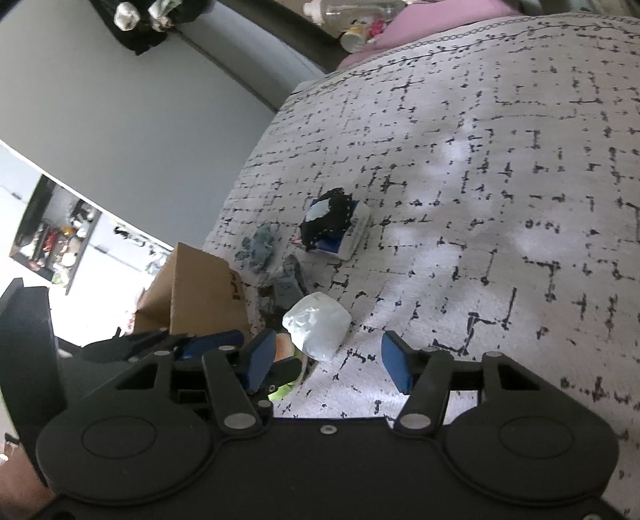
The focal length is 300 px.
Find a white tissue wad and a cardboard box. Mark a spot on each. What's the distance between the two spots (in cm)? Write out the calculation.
White tissue wad: pixel (316, 324), depth ≈ 20.8 cm
Cardboard box: pixel (196, 295), depth ≈ 29.5 cm
Difference across the image ≈ 13.2 cm
Depth difference = 29.5 - 20.8 = 8.7 cm
Distance = sqrt(difference across the image^2 + depth difference^2) = sqrt(13.2^2 + 8.7^2) = 15.8 cm
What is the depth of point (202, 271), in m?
0.33
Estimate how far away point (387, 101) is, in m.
0.32
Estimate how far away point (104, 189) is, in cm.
102.7
